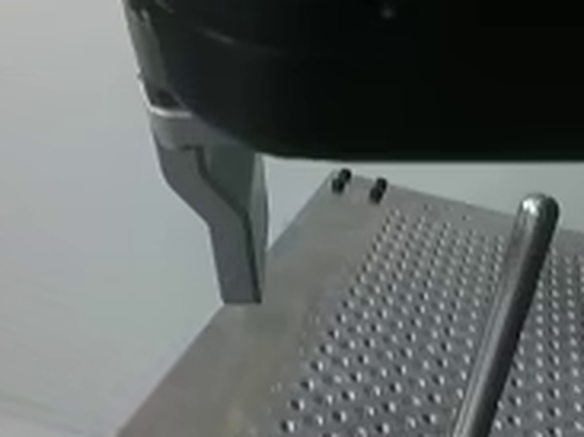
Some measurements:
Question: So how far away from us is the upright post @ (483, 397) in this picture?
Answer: Approximately 0.29m

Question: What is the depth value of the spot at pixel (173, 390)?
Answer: Approximately 0.44m

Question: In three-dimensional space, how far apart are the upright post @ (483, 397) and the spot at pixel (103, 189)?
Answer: Approximately 1.12m

